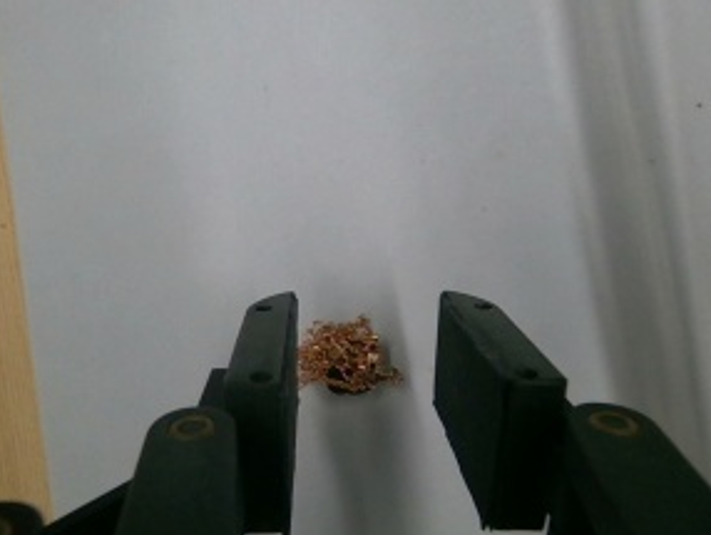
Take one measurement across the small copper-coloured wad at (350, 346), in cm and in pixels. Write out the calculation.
Real size ≈ 1.6 cm
Endpoints: (350, 322), (350, 391)
Size in the image = 391 − 322 = 69 px
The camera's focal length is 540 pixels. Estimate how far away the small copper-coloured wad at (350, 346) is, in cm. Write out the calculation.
Distance from the camera = focal length × real size ÷ size in the image = 540 × 1.6 ÷ 69 = 12.5 cm
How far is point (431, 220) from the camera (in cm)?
12.6
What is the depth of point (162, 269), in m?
0.130
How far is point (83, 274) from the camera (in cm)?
13.1
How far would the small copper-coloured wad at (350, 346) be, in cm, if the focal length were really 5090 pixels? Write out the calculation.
Distance from the camera = focal length × real size ÷ size in the image = 5090 × 1.6 ÷ 69 = 118.0 cm
